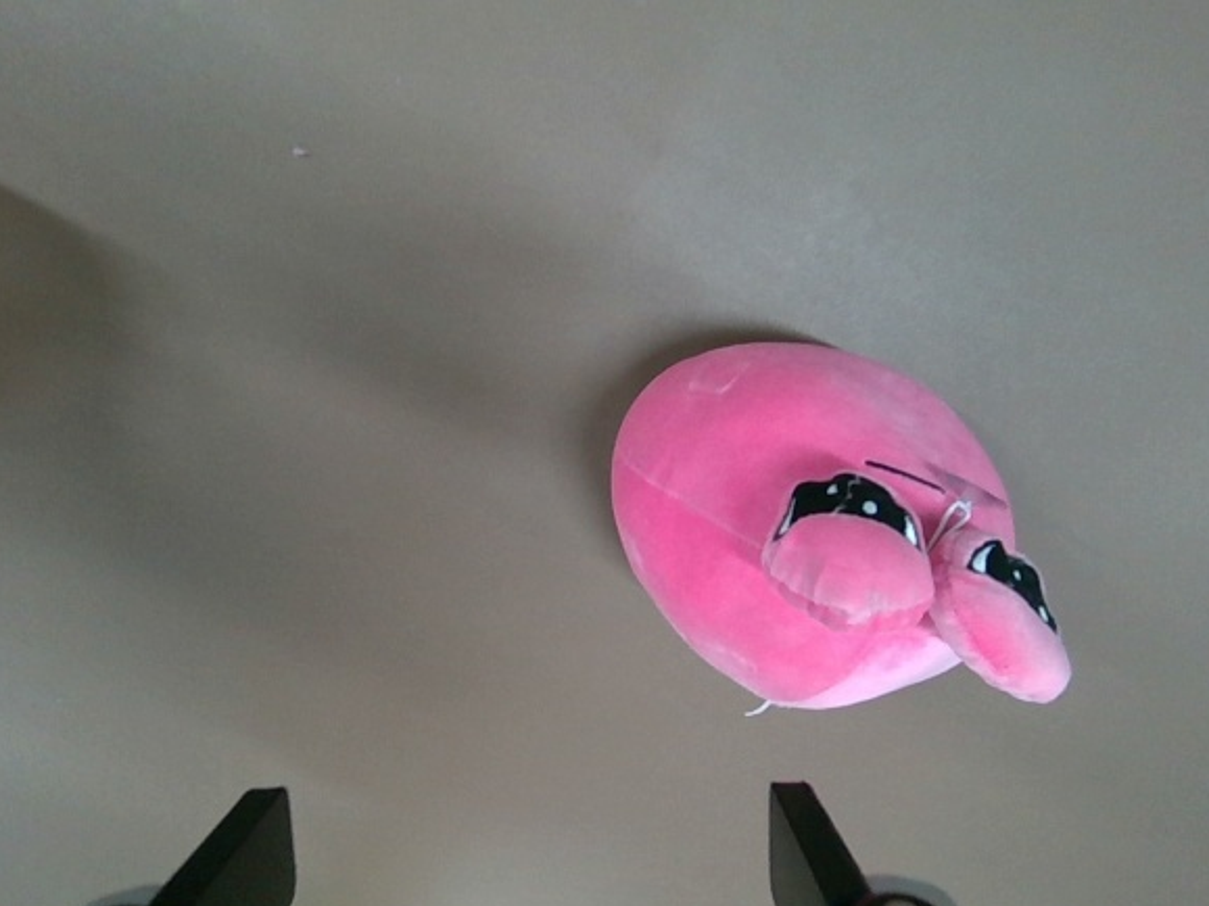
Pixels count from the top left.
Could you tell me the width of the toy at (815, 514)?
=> 16.1 centimeters
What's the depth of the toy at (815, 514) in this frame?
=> 26.1 centimeters
